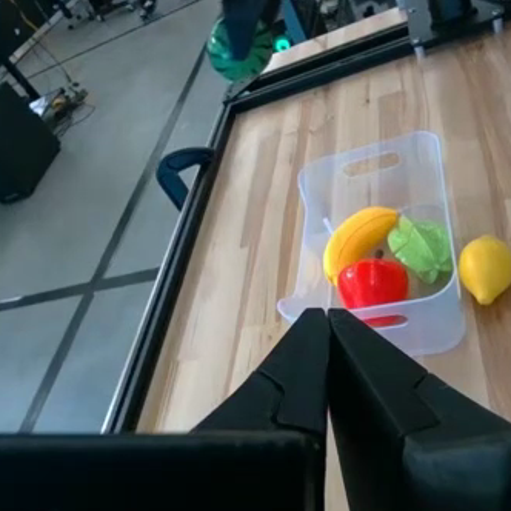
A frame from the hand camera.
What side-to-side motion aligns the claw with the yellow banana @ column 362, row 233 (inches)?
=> 2.1 in right to line up with the yellow banana @ column 362, row 233.
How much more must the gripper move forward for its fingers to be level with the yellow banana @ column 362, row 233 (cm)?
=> Close to 32.8 cm.
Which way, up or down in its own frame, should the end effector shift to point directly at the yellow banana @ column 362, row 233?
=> For pointing at the yellow banana @ column 362, row 233, the required vertical shift in the gripper's frame is down.
